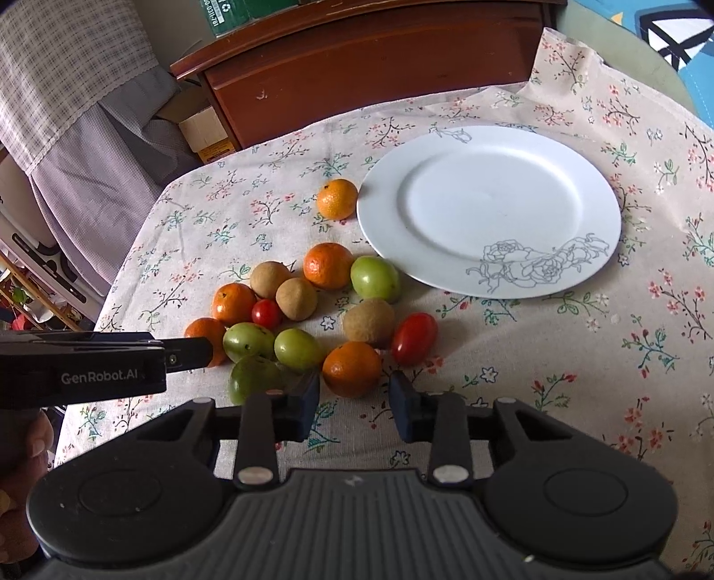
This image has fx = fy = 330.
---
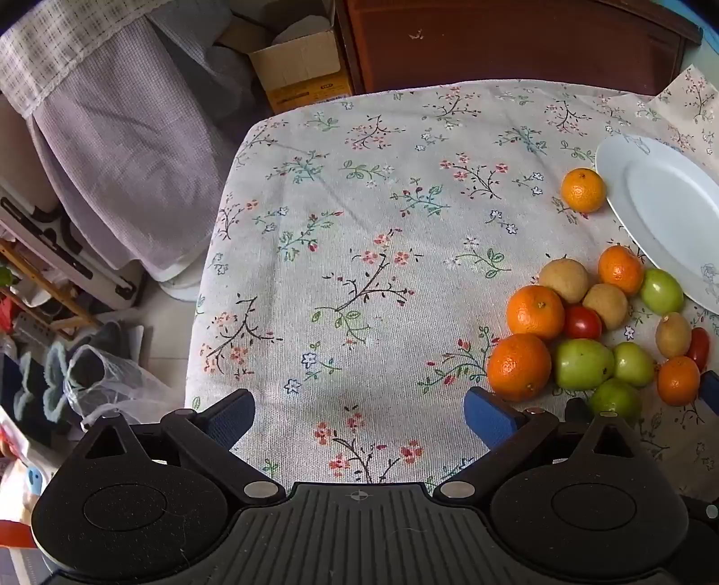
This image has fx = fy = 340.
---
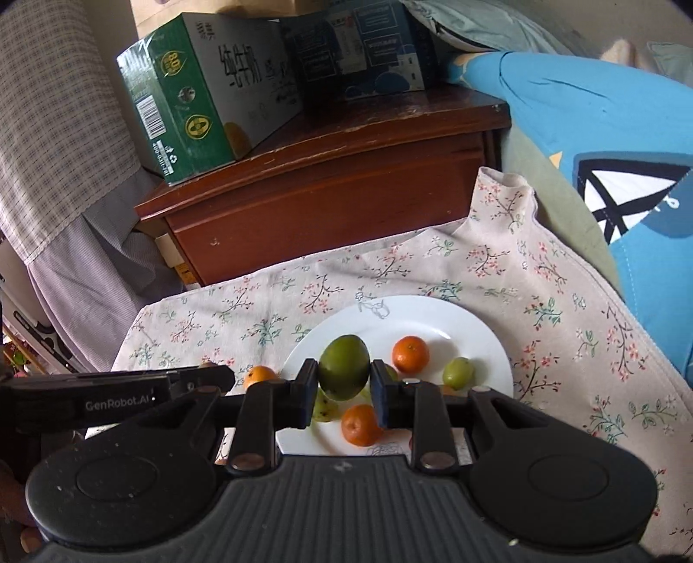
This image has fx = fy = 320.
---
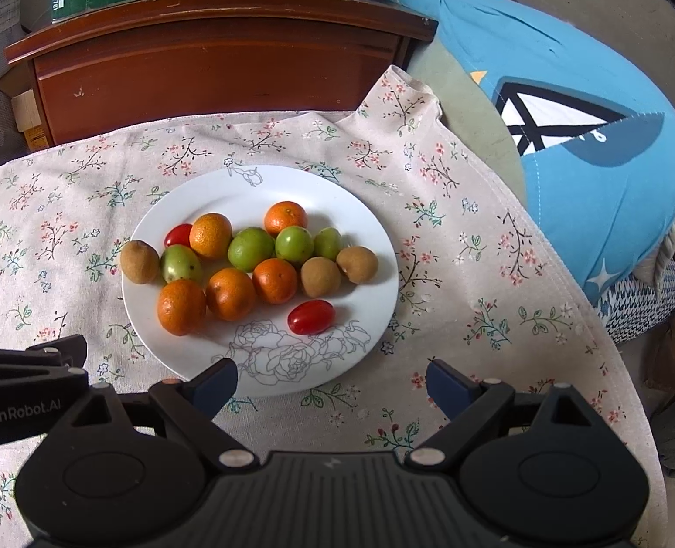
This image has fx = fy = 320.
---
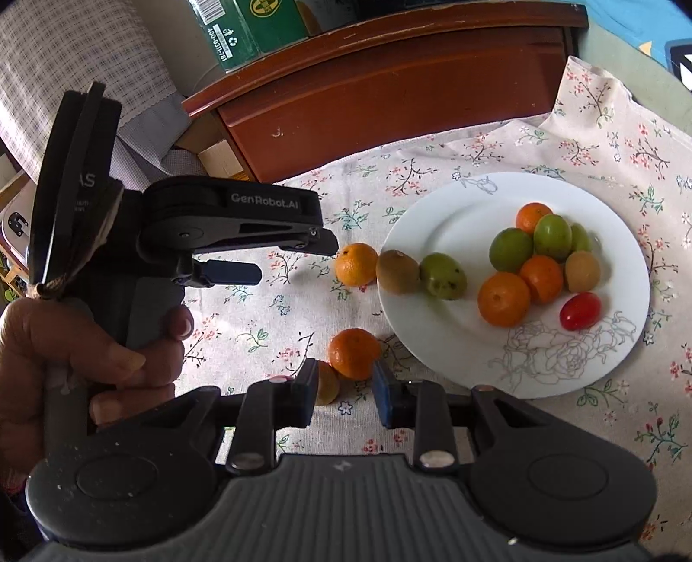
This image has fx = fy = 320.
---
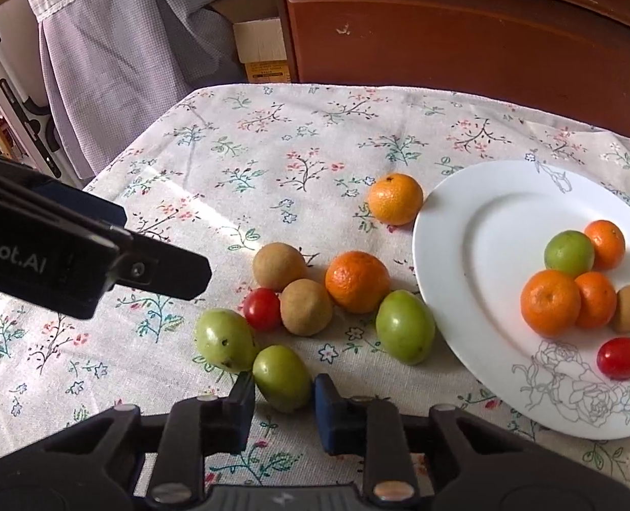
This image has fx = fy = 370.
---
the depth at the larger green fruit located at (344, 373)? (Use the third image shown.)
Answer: 0.135 meters or so.
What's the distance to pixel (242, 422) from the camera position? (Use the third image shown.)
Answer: Maybe 0.072 meters.
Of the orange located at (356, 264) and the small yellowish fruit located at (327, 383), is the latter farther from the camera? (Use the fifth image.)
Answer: No
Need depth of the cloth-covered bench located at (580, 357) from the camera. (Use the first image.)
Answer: About 0.145 meters from the camera.
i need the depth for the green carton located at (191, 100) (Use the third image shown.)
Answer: Depth: 0.283 meters.
